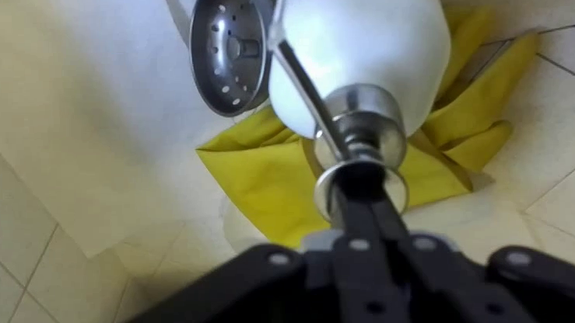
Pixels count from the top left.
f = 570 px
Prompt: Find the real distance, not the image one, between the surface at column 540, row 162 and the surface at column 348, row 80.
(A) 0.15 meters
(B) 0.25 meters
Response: (B) 0.25 meters

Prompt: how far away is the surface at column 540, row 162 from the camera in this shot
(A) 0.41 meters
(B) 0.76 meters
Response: (A) 0.41 meters

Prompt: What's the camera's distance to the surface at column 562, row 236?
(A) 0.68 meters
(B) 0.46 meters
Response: (B) 0.46 meters

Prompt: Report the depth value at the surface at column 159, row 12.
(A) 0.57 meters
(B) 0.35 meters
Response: (B) 0.35 meters

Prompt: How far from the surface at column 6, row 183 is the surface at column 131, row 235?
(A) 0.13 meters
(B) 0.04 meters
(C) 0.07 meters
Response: (A) 0.13 meters

